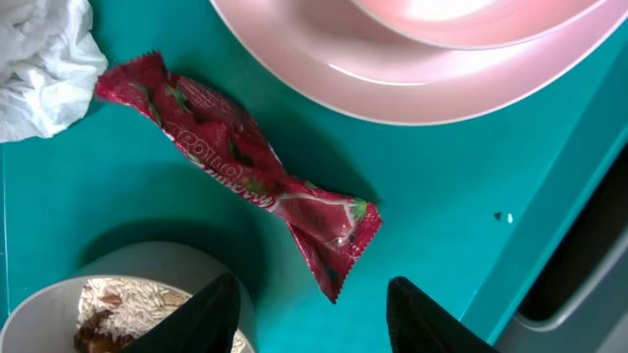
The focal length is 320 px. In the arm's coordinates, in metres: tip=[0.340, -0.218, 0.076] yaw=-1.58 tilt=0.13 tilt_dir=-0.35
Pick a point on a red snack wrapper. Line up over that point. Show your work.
Red snack wrapper: at (332, 220)
Going straight down, the gripper lands at: (308, 219)
Offset right in the picture ≈ 0.012 m
Offset up in the picture ≈ -0.006 m
Picture right, in the arm's axes = (cos(yaw), sin(yaw)) = (cos(-1.58), sin(-1.58)) = (-0.009, -1.000)
Picture up, in the arm's axes = (-sin(yaw), cos(yaw)) = (1.000, -0.009)
Move = offset right · picture right + offset up · picture up = 0.012 · (-0.009, -1.000) + (-0.006) · (1.000, -0.009) = (-0.006, -0.012) m
New position = tip + move = (0.340, -0.218) + (-0.006, -0.012) = (0.334, -0.230) m
Length of the move = √((-0.006)² + (-0.012)²) = 0.013 m
Lined up before the move (within 0.02 m)? 0.013 < 0.02, so yes
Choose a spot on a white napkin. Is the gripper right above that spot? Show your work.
White napkin: at (53, 62)
Going straight down, the gripper lands at: (308, 219)
Offset right in the picture ≈ -0.100 m
Offset up in the picture ≈ 0.065 m
Picture right, in the arm's axes = (cos(yaw), sin(yaw)) = (cos(-1.58), sin(-1.58)) = (-0.009, -1.000)
Picture up, in the arm's axes = (-sin(yaw), cos(yaw)) = (1.000, -0.009)
Move = offset right · picture right + offset up · picture up = -0.100 · (-0.009, -1.000) + 0.065 · (1.000, -0.009) = (0.066, 0.099) m
New position = tip + move = (0.340, -0.218) + (0.066, 0.099) = (0.406, -0.119) m
Length of the move = √(0.066² + 0.099²) = 0.119 m
Lined up (within 0.02 m)? 0.119 ≥ 0.02, so no
